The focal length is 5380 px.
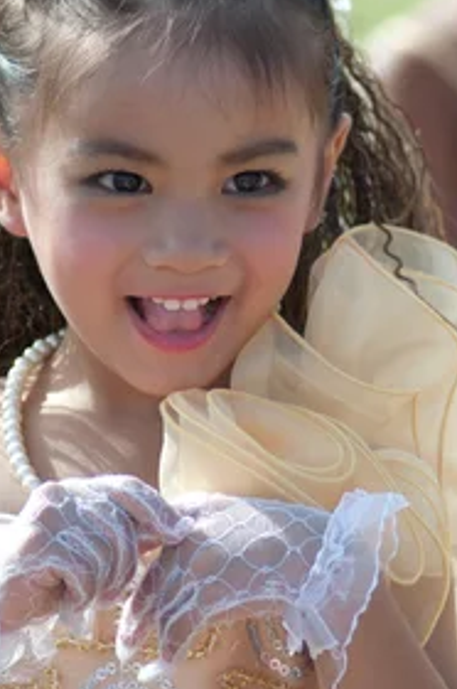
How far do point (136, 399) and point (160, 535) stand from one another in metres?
0.56

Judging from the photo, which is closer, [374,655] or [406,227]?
[374,655]

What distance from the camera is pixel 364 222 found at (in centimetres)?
491

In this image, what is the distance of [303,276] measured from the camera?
4.78 metres

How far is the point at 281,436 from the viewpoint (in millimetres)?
4283

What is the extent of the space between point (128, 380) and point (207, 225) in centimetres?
24

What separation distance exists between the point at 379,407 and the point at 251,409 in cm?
18

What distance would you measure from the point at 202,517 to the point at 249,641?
32cm

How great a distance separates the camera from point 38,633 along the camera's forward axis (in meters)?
3.98

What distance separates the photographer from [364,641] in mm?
4105

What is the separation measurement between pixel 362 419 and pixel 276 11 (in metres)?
0.35

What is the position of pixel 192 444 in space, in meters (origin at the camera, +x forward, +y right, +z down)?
(4.24, -0.03, 0.08)

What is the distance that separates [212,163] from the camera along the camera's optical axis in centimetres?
418

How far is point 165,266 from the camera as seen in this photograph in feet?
13.6

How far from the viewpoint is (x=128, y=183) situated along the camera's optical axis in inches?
166

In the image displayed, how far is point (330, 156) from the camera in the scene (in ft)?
14.7

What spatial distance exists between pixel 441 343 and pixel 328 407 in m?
0.11

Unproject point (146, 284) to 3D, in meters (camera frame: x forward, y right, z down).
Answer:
(4.18, -0.06, -0.05)

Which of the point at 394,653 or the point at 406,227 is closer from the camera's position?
the point at 394,653

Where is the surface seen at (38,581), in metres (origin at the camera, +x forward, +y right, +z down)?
(3.88, -0.14, 0.17)
